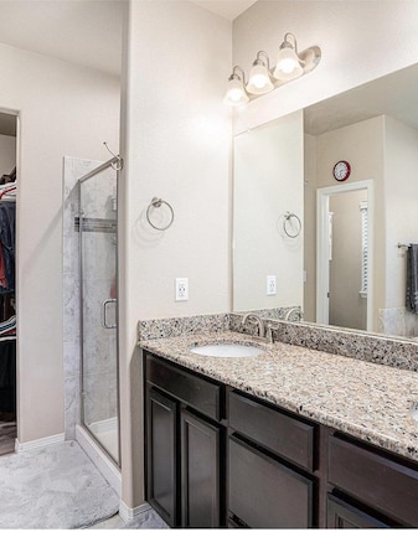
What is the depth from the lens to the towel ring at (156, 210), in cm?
201.8
